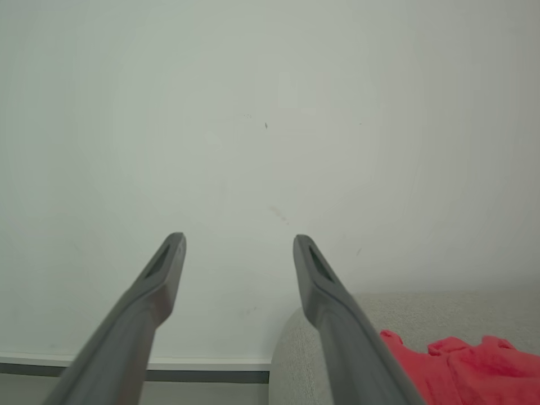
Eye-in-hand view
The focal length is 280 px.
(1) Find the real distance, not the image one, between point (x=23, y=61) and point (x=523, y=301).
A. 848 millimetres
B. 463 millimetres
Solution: A
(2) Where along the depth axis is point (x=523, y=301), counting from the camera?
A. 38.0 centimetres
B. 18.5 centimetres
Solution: A
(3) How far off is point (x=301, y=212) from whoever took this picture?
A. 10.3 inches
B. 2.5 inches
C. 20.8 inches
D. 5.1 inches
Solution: C
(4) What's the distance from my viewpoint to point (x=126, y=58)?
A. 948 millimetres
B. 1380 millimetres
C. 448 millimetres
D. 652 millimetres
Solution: C
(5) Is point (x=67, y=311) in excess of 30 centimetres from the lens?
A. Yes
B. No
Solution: A
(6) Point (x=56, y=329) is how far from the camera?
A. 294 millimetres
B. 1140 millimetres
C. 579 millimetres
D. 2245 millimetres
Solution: C
